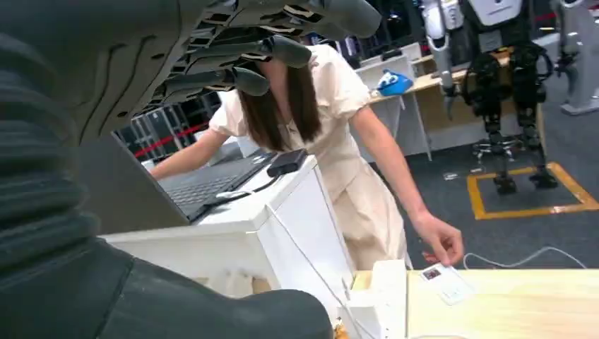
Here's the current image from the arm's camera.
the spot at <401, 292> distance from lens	470 millimetres
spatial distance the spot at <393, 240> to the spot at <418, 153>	1982 millimetres
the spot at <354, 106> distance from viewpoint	690 millimetres
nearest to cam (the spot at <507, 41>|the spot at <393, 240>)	the spot at <393, 240>
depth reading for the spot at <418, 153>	2598 millimetres
